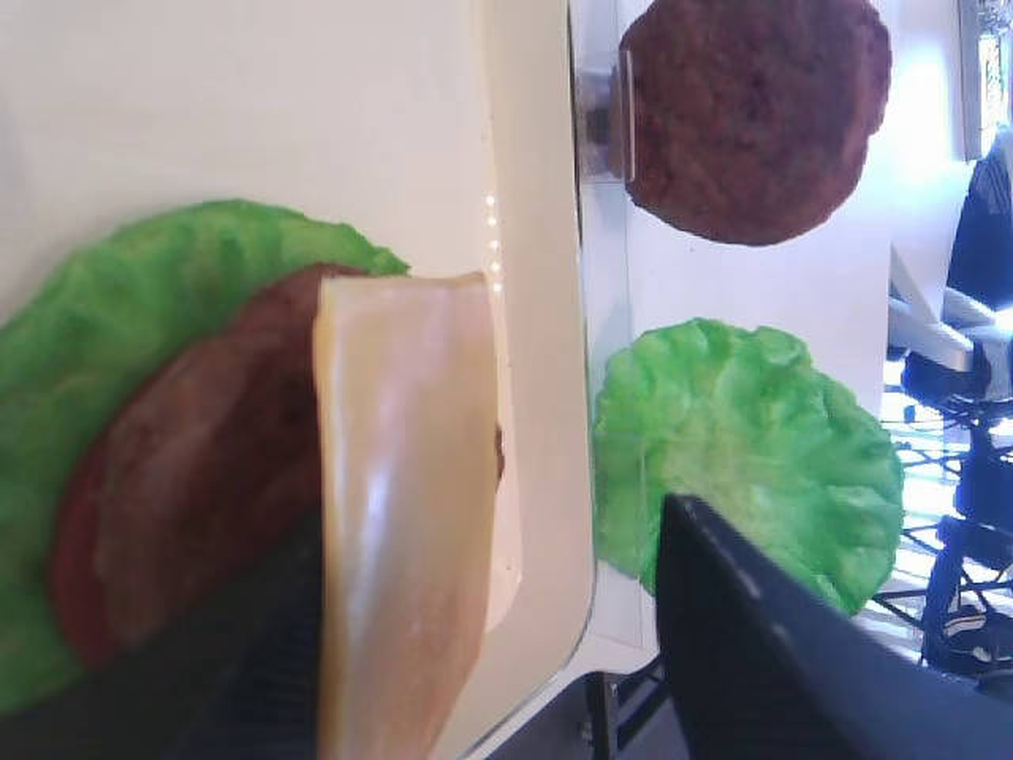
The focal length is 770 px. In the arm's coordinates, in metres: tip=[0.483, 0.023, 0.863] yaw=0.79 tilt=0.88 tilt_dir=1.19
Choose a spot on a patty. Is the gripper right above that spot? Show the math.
Patty: at (762, 94)
Going straight down, the gripper lands at: (232, 454)
Error right in the image ≈ 0.146 m
Error up in the image ≈ 0.097 m
Image right, in the arm's axes = (cos(yaw), sin(yaw)) = (cos(0.79), sin(0.79)) = (0.704, 0.710)
Image up, in the arm's axes = (-sin(yaw), cos(yaw)) = (-0.710, 0.704)
Move = error right × image right + error up × image up = 0.146 × (0.704, 0.710) + 0.097 × (-0.710, 0.704) = (0.034, 0.172) m
Goal = tip + move = (0.483, 0.023) + (0.034, 0.172) = (0.517, 0.195) m
Distance to move = √(0.034² + 0.172²) = 0.175 m
Lined up (within 0.02 m)? 0.175 ≥ 0.02, so no
